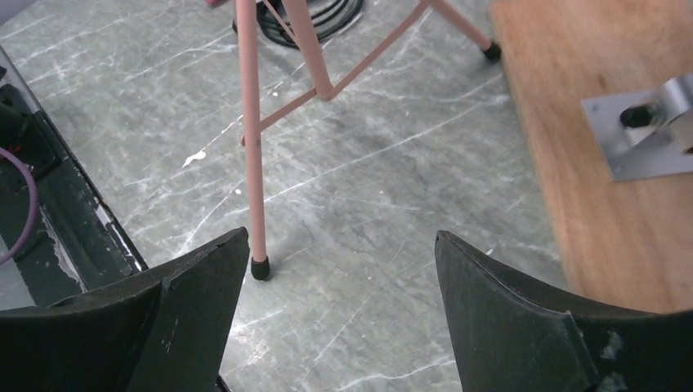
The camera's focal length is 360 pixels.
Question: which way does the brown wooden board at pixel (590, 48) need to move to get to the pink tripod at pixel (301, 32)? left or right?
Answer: Left

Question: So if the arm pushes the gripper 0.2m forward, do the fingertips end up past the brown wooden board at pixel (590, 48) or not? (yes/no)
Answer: No

